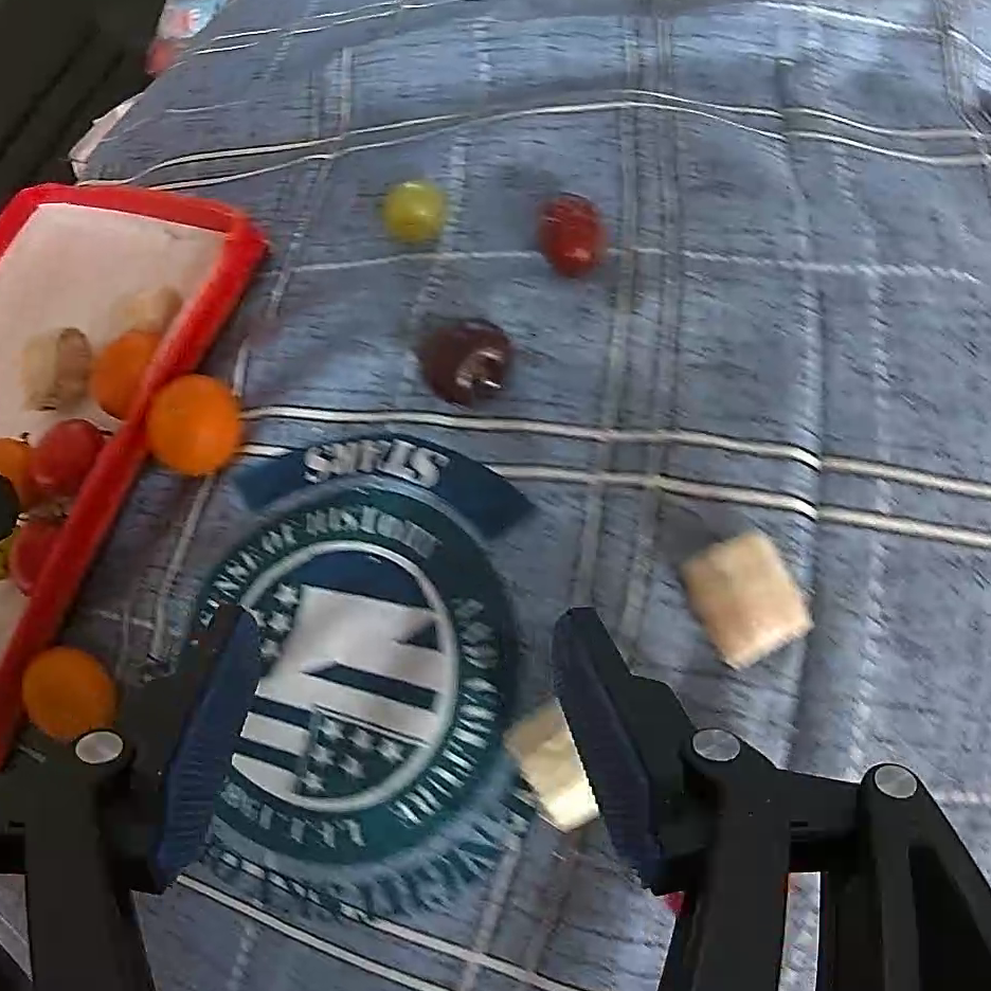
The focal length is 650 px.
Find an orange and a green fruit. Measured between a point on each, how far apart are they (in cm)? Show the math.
Orange: pixel (193, 414), depth ≈ 22.0 cm
Green fruit: pixel (416, 209), depth ≈ 23.1 cm
Gap in the image plane ≈ 11.0 cm
Depth gap = 23.1 − 22.0 = 1.1 cm
Distance = √(gap in the image plane² + depth gap²) = √(11.0² + 1.1²) = 11.1 cm
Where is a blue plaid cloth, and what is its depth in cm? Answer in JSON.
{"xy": [911, 299], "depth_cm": 15.8}
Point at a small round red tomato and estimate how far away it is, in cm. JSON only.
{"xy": [69, 447], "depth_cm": 23.2}
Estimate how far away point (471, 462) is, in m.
0.199
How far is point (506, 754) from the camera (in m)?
0.160
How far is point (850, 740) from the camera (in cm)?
12.5
